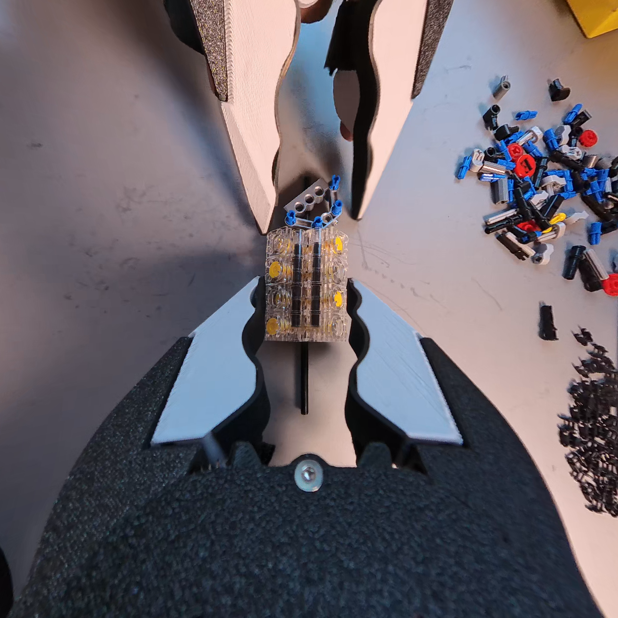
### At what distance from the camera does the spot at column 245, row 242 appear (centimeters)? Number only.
16.9

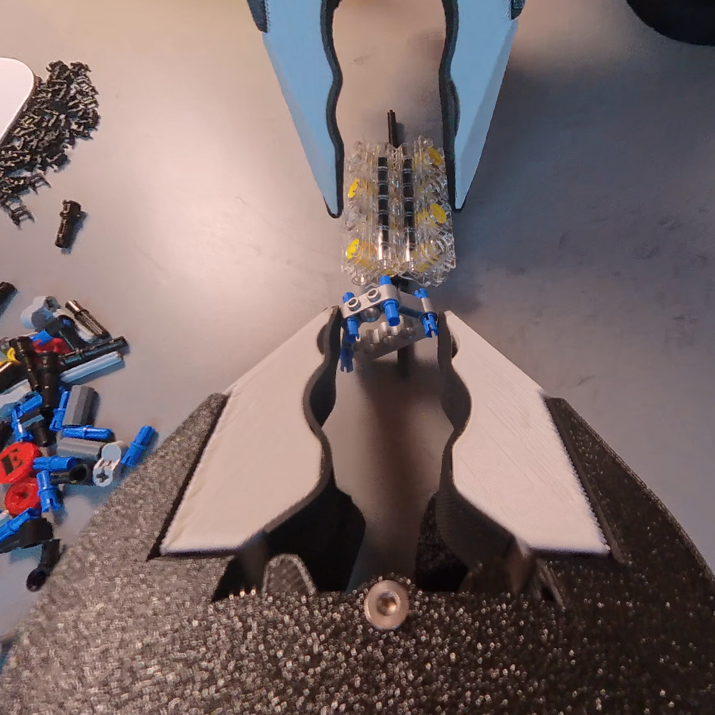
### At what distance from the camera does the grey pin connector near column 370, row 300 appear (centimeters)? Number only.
14.0

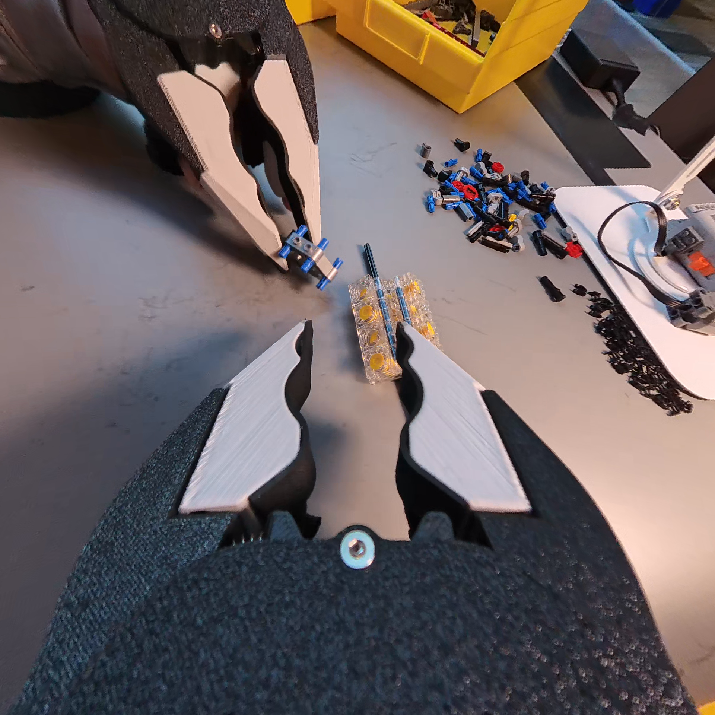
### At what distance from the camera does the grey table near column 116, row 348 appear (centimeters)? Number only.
16.7

